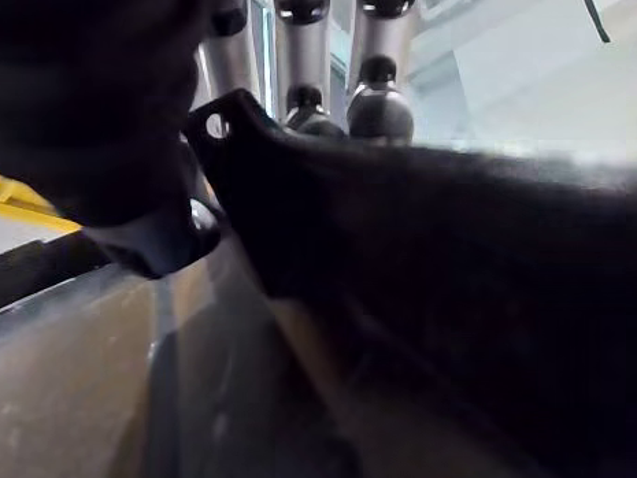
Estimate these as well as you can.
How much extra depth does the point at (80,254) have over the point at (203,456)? The point at (80,254) is farther from the camera than the point at (203,456) by 3.3 in.
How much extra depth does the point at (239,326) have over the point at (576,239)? The point at (239,326) is farther from the camera than the point at (576,239) by 1.1 in.
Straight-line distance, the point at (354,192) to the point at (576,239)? The point at (576,239) lies at a distance from the point at (354,192) of about 1.1 in.
